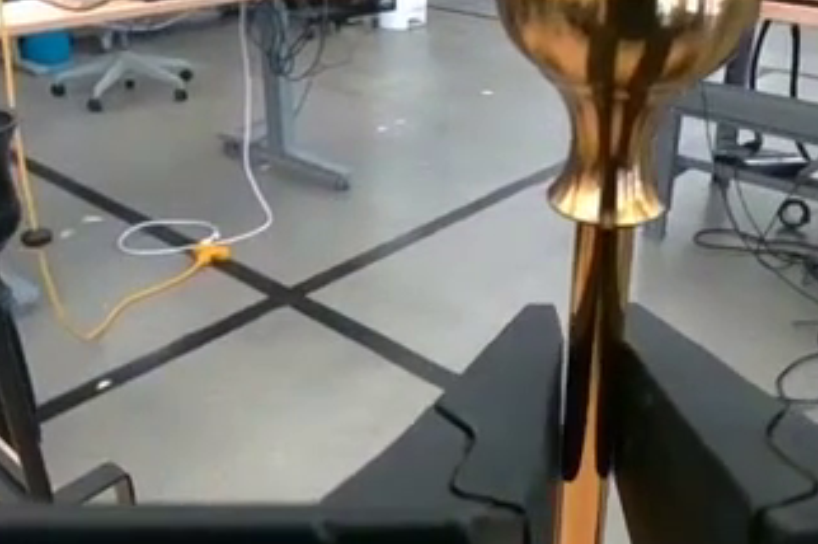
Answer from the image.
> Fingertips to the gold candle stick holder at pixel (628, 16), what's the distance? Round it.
Distance is 2 inches.
